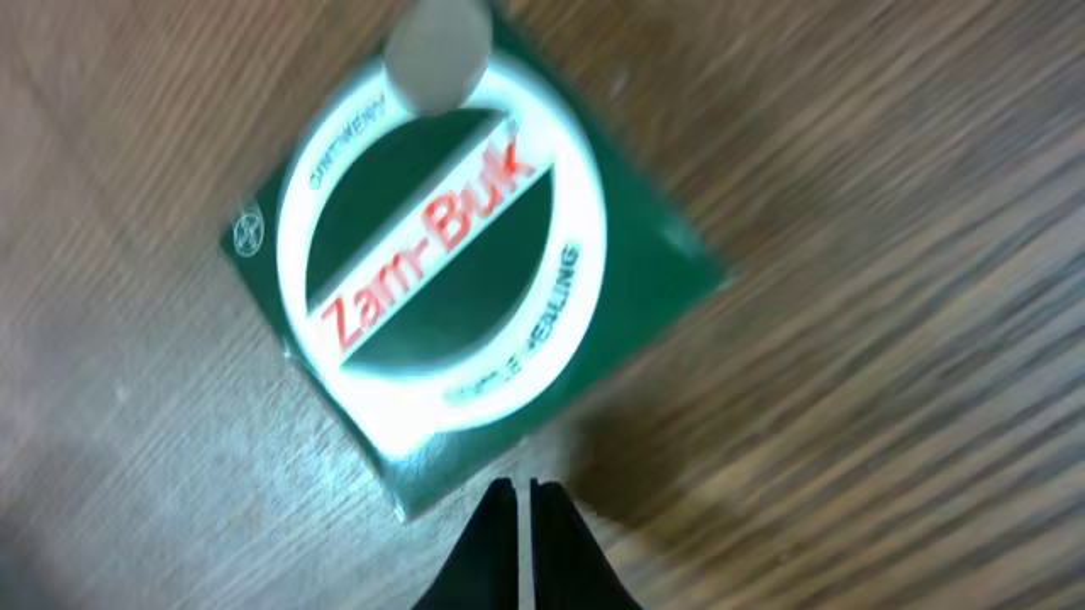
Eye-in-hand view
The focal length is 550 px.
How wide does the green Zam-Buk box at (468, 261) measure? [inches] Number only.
2.4

